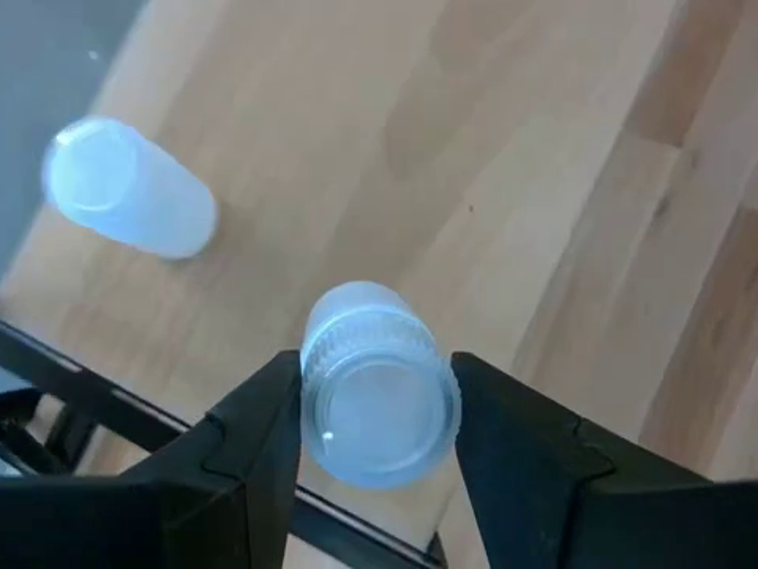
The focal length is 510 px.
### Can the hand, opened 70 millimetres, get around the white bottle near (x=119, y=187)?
Yes.

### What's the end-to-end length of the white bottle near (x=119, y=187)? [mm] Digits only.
64

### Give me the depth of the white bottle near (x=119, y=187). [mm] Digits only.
141

